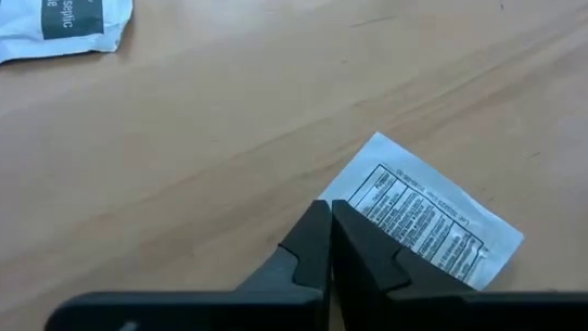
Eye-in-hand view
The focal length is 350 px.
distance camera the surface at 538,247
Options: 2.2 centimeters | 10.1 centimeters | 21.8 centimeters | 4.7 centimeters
10.1 centimeters
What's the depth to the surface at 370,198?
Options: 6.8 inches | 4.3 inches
4.3 inches
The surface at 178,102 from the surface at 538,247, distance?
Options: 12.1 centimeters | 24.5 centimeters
12.1 centimeters
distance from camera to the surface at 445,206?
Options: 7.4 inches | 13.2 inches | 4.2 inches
4.2 inches
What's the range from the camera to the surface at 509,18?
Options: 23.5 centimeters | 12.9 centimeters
12.9 centimeters
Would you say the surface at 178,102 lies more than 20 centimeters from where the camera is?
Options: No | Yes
No
